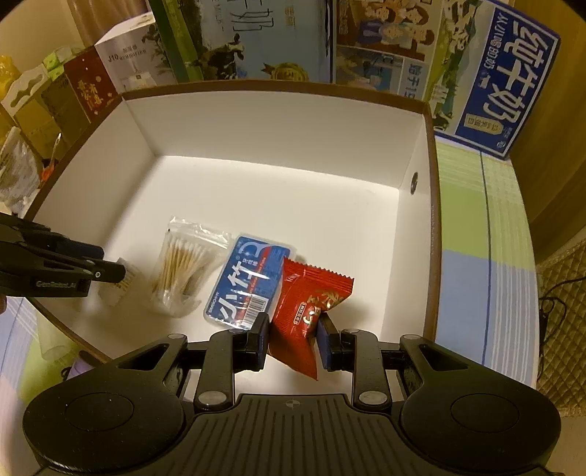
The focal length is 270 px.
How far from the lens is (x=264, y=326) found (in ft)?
0.401

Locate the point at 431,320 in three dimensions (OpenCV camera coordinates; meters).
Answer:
(0.066, 0.032, 0.115)

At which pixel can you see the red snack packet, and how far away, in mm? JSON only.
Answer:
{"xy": [311, 311], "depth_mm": 135}

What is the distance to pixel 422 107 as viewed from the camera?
187 mm

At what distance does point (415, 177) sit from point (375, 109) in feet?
0.223

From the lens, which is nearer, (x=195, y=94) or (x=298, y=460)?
(x=298, y=460)

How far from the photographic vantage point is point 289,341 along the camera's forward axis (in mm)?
132

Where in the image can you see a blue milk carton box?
(502, 80)

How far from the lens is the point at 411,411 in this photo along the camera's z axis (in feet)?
0.163

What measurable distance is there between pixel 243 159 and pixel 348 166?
0.411 ft

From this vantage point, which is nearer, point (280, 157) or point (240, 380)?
point (240, 380)

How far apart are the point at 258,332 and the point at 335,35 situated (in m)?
0.336

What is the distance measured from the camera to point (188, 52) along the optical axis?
265 mm

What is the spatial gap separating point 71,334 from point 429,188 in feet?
0.795

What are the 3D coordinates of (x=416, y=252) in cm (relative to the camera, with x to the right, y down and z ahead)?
(8.3, -0.1, 17.2)

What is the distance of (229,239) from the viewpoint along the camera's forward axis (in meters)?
0.261

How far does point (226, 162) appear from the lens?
0.320m

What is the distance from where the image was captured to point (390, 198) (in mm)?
279

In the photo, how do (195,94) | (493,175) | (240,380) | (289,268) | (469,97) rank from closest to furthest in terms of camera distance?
1. (289,268)
2. (240,380)
3. (195,94)
4. (469,97)
5. (493,175)
